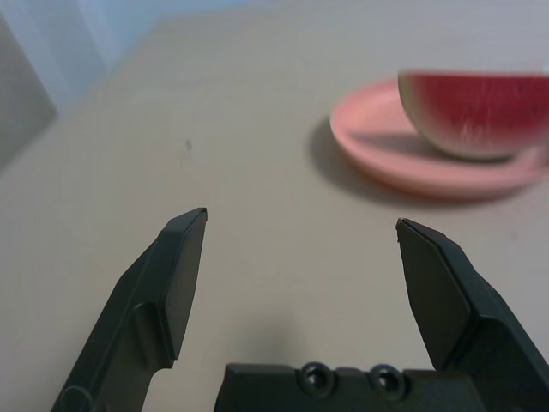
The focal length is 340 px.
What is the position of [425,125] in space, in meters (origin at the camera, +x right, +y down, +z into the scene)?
(0.112, -0.061, 0.249)

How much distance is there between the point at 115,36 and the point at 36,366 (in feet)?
2.38

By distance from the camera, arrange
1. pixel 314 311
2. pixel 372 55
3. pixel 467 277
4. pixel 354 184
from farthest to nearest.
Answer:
pixel 372 55 → pixel 354 184 → pixel 314 311 → pixel 467 277

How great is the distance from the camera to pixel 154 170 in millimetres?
346

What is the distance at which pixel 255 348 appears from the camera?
0.617ft

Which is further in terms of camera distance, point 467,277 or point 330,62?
point 330,62

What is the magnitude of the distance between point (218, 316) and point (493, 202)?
19.9cm

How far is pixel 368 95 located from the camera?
1.110 ft

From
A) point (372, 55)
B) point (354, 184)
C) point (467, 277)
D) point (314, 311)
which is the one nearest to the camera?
point (467, 277)

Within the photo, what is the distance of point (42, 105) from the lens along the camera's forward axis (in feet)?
1.90

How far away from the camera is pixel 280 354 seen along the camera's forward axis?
18.2 centimetres

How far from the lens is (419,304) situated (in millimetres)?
105

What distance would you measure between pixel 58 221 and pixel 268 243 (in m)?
0.21

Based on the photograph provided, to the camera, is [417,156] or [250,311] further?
[417,156]

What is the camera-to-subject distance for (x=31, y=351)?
0.22 m

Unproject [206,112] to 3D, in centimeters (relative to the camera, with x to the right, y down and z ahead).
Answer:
(-8.4, -11.8, 42.0)

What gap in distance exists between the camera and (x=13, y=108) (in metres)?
0.54

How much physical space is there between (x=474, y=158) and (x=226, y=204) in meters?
0.20

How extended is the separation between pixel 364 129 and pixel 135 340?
11.13 inches

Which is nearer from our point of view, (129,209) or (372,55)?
(129,209)

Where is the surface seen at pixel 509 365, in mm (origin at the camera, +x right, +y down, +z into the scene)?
(49, 33, 70)

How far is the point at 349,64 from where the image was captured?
1.438 feet

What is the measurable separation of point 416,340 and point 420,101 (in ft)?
0.54
